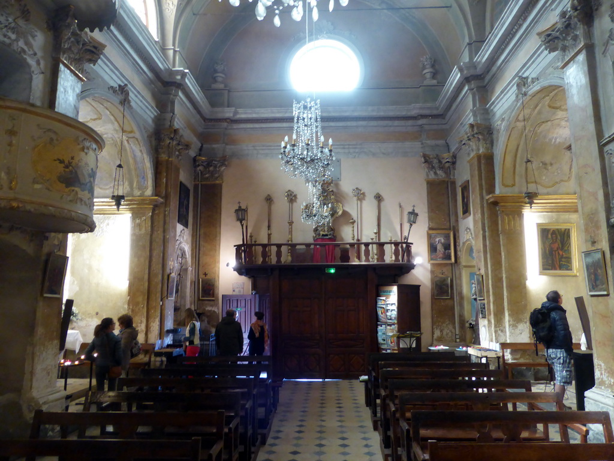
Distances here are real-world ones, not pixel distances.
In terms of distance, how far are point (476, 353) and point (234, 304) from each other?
668 centimetres

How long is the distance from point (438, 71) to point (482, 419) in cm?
1388

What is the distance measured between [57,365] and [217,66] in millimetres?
11512

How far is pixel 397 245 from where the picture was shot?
13844 millimetres

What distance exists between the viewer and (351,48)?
16.2m

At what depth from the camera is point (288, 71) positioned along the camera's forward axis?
1616 centimetres

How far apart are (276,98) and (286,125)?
3.77 ft

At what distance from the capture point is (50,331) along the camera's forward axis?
6910mm

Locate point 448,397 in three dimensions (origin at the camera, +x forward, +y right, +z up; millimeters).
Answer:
(4750, 1390, -1638)

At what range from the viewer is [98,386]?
23.7ft

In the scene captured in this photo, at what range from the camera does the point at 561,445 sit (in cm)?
328

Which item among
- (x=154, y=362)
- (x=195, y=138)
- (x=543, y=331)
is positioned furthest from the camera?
(x=195, y=138)

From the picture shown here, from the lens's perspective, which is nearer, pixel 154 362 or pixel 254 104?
pixel 154 362

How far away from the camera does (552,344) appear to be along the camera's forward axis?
771 centimetres

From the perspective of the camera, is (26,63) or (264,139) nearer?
(26,63)

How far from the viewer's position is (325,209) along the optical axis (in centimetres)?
1495

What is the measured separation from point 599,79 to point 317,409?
719 centimetres

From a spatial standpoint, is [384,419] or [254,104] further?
[254,104]

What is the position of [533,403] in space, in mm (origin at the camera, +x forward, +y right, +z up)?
(5449, 2556, -1946)

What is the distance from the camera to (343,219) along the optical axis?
602 inches

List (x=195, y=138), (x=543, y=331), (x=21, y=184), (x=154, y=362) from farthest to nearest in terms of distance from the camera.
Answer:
(x=195, y=138) → (x=154, y=362) → (x=543, y=331) → (x=21, y=184)

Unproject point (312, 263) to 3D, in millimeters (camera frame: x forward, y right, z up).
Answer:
(13945, 147, -944)

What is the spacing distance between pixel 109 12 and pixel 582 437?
26.1 feet
